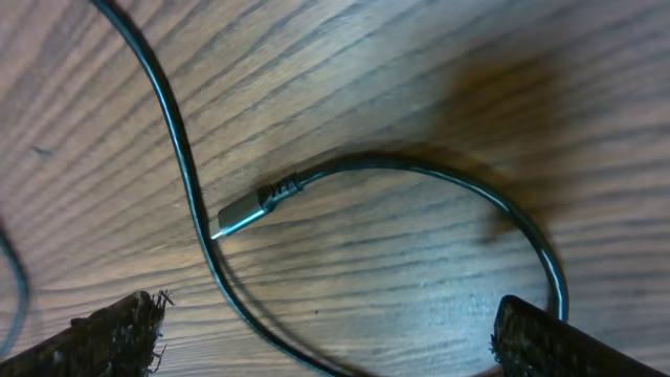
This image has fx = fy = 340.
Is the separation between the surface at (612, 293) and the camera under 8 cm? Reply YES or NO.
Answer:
NO.
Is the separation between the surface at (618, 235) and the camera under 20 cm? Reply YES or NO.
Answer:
YES.
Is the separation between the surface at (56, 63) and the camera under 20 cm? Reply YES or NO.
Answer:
YES.
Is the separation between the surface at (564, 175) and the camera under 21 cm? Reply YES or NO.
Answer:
YES.
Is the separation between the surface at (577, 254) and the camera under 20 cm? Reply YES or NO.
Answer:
YES.
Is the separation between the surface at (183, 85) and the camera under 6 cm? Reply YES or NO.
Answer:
NO.
